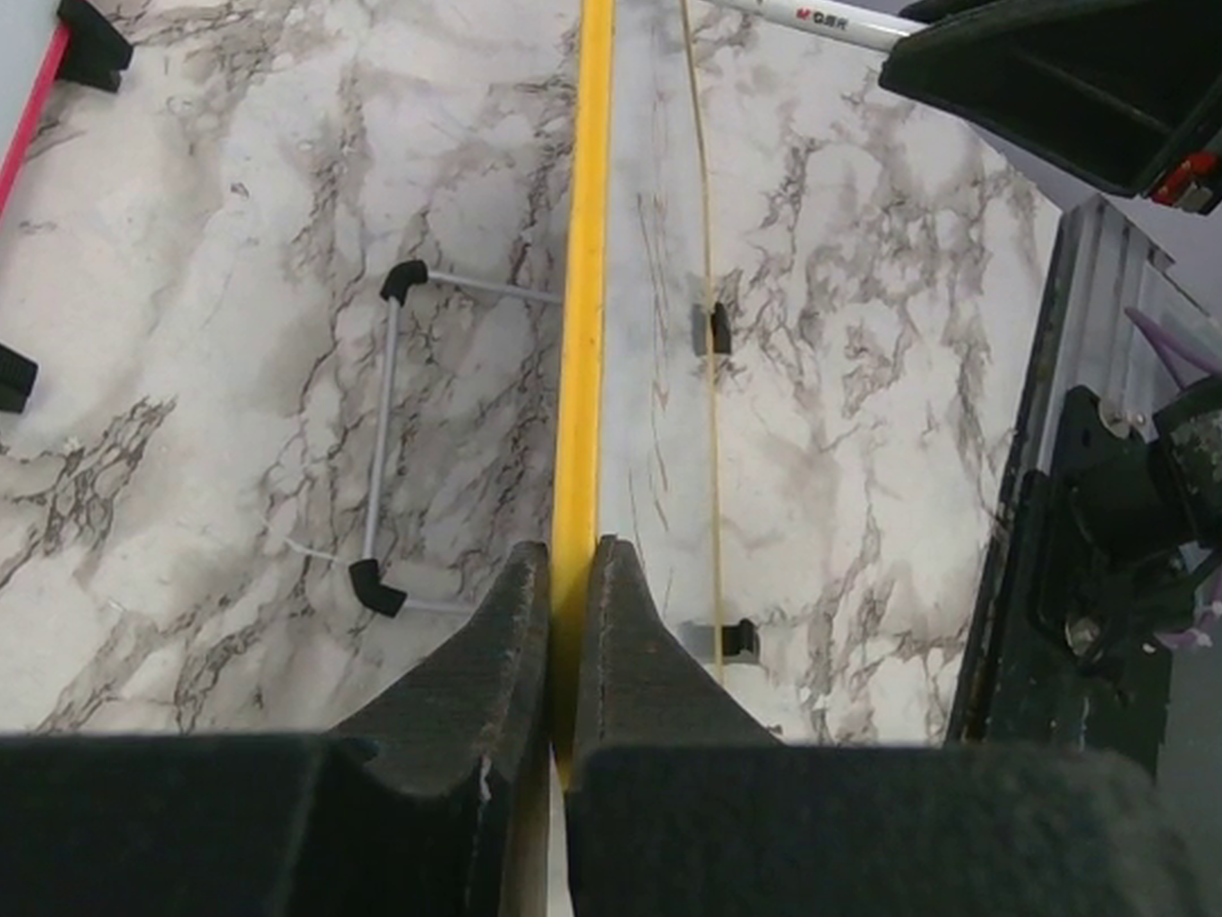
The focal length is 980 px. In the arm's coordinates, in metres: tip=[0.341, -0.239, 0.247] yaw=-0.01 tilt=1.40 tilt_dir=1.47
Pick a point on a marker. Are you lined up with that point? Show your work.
Marker: at (811, 14)
Where the gripper would land if lowered straight down: (283, 793)
Offset right in the image: about 0.080 m
Offset up in the image: about 0.190 m
Image right, in the arm's axes = (cos(yaw), sin(yaw)) = (cos(-0.01), sin(-0.01)) = (1.000, -0.010)
Image up, in the arm's axes = (-sin(yaw), cos(yaw)) = (0.010, 1.000)
Move = offset right * image right + offset up * image up = 0.080 * (1.000, -0.010) + 0.190 * (0.010, 1.000) = (0.082, 0.189) m
New position = tip + move = (0.341, -0.239) + (0.082, 0.189) = (0.423, -0.050) m
Length of the move = sqrt(0.082^2 + 0.189^2) = 0.206 m
Lined up (within 0.02 m)? 0.206 >= 0.02, so no
